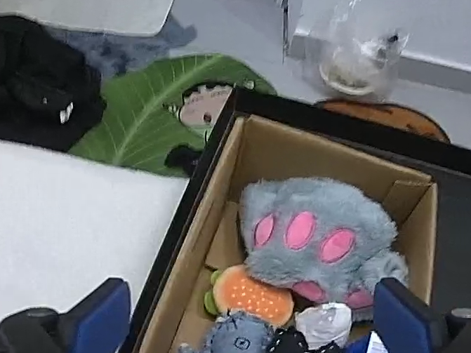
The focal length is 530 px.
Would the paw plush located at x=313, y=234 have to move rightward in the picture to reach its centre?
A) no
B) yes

A)

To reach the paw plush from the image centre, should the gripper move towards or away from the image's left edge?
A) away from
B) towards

A)

